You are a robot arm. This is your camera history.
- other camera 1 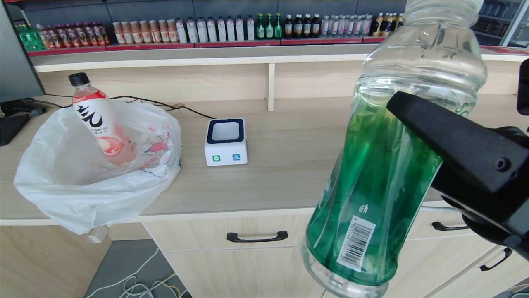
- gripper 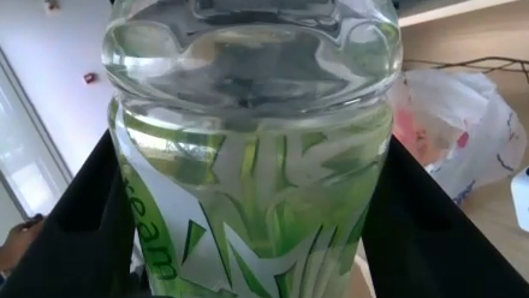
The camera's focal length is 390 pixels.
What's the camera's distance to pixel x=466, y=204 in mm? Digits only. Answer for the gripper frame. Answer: 499
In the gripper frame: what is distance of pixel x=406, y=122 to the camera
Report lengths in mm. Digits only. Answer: 600
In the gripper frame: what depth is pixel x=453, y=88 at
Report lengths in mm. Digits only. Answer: 593
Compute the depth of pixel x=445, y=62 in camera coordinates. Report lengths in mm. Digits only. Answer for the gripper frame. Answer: 986
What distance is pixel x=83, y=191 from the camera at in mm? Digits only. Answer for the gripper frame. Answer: 88
